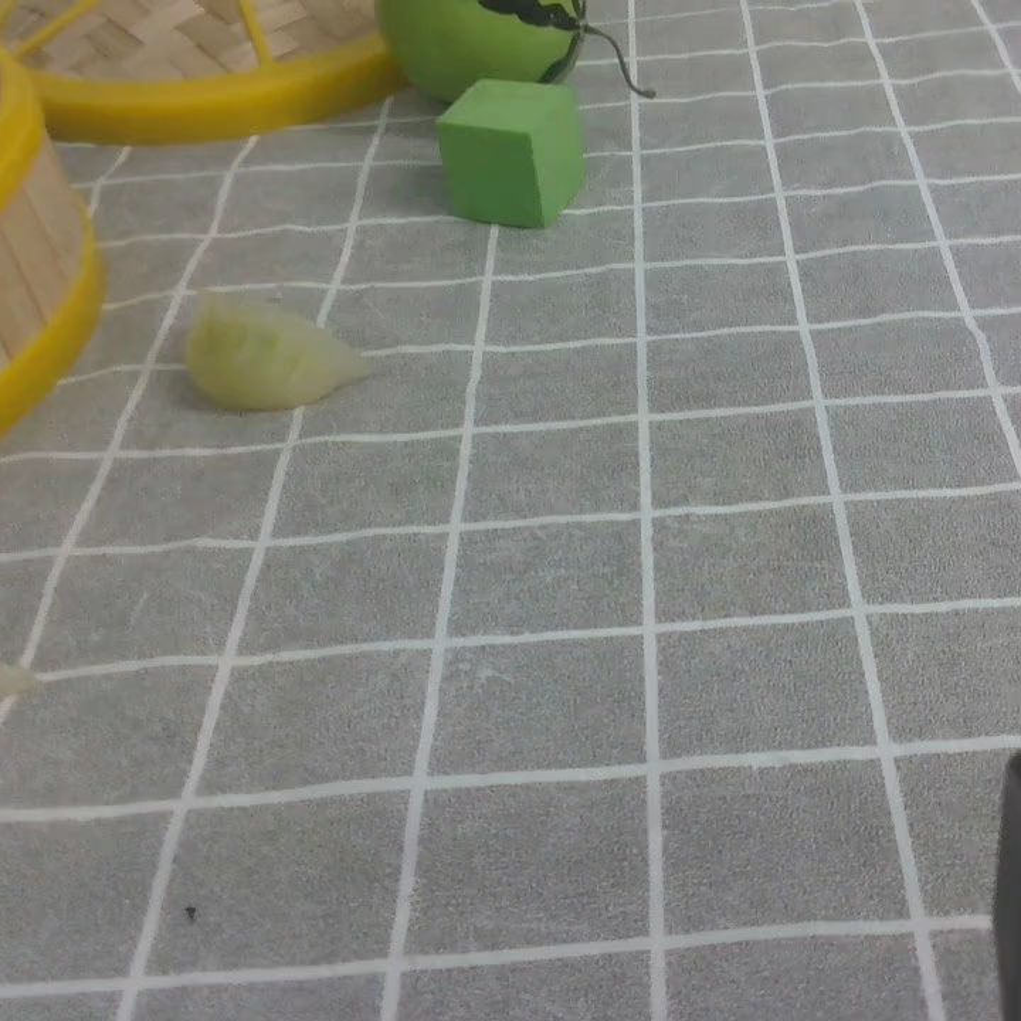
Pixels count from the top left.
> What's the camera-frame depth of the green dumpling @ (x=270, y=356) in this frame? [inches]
13.9 in
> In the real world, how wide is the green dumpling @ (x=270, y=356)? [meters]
0.028 m
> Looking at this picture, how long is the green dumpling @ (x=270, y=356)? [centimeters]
4.9 cm
